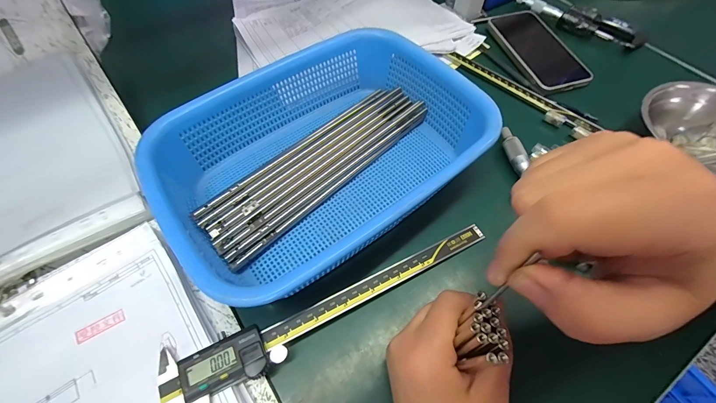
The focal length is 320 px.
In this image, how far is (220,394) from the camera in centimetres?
22.6

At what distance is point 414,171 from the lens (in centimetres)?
35.4

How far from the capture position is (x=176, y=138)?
11.65 inches

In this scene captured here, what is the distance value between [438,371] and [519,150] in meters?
0.252

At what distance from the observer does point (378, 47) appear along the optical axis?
1.154 ft

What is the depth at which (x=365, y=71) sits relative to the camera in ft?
1.245

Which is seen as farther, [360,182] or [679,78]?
[679,78]

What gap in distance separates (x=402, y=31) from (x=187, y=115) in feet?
1.016

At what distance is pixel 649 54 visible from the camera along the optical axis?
430 millimetres

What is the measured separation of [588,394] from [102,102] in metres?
0.543

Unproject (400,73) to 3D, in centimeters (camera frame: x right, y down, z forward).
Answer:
(4.8, -14.6, 36.3)

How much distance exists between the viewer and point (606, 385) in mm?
251

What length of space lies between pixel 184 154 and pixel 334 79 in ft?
0.617

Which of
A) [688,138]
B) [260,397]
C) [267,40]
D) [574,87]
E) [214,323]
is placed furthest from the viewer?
[267,40]

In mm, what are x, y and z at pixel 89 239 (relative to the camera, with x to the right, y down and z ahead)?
(-238, 34, 282)

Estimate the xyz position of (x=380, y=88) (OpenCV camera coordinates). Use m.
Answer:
(0.028, -0.140, 0.394)

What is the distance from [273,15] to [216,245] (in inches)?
14.71

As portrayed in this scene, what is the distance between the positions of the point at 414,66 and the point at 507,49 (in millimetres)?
178

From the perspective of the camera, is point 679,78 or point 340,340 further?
point 679,78

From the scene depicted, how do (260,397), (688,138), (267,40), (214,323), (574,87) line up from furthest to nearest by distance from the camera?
1. (267,40)
2. (574,87)
3. (688,138)
4. (214,323)
5. (260,397)

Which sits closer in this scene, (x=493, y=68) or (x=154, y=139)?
(x=154, y=139)

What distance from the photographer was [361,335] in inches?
10.25

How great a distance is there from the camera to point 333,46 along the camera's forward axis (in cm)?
35.0
